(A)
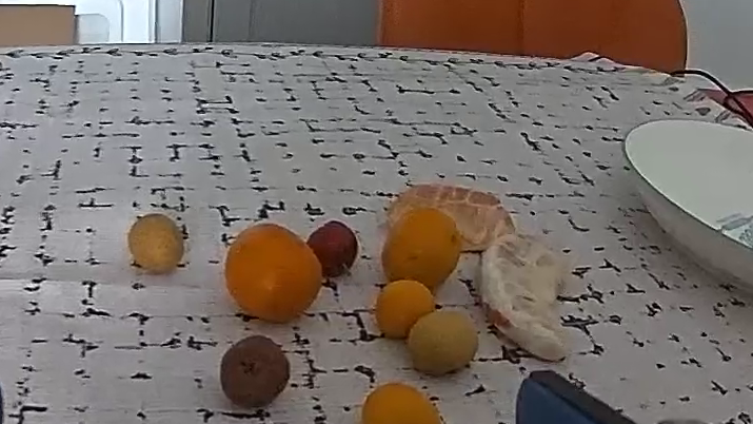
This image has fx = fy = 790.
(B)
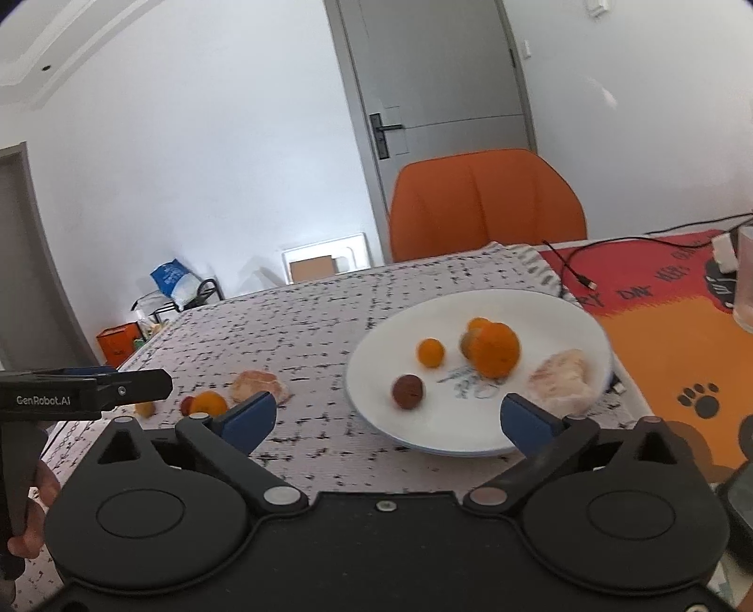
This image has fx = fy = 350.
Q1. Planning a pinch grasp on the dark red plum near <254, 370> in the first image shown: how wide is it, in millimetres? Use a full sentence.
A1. For the dark red plum near <254, 370> in the first image shown, the width is 27 millimetres.

